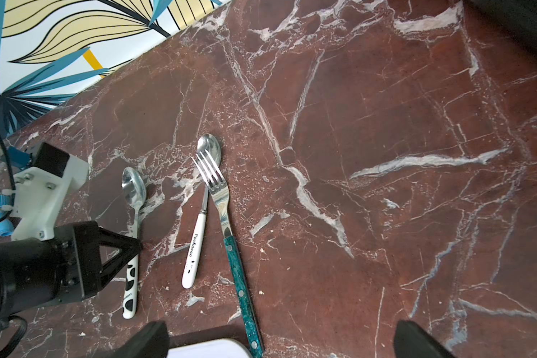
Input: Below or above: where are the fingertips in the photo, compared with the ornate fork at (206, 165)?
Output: below
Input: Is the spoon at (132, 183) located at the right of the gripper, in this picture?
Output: no
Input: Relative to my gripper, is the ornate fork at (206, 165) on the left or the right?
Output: left
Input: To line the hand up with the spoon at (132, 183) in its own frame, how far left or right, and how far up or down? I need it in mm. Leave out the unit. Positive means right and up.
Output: [-201, -45]
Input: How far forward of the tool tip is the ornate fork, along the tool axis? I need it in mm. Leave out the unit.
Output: 224
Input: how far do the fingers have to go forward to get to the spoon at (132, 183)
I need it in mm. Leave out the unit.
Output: 236
